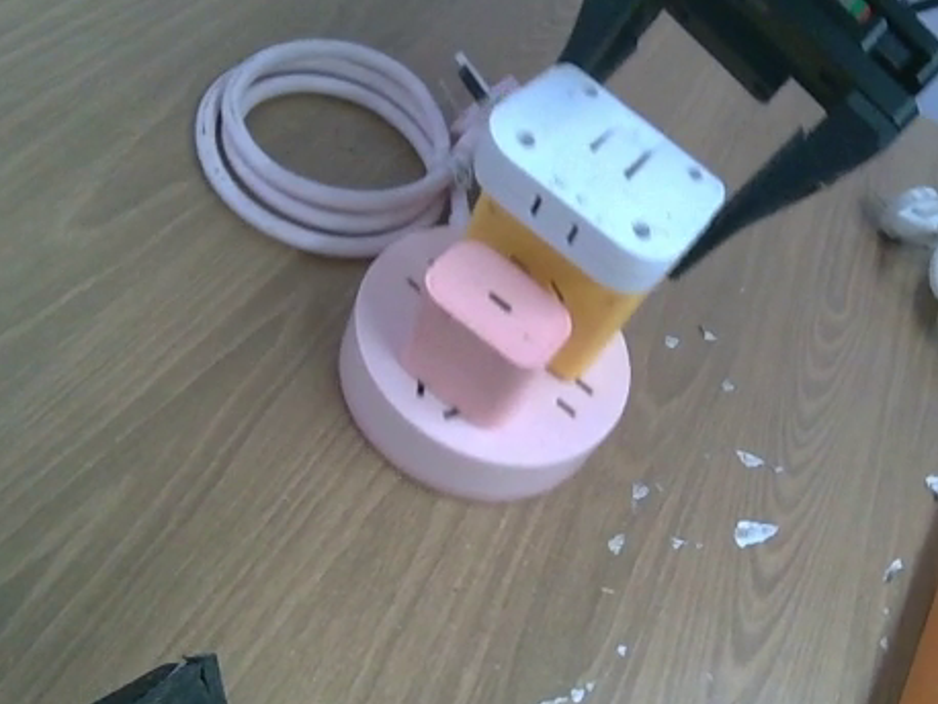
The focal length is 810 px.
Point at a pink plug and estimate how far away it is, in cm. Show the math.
Location: (488, 330)
Opposite edges: (423, 292), (534, 375)
Span in the image = √((534 − 423)² + (375 − 292)²) = 139 px
Physical span ≈ 3.8 cm
Distance from the camera = focal length × physical span ÷ span in the image = 810 × 3.8 ÷ 139 = 22.1 cm
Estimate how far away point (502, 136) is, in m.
0.213
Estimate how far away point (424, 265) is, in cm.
28.1
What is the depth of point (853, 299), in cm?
42.8
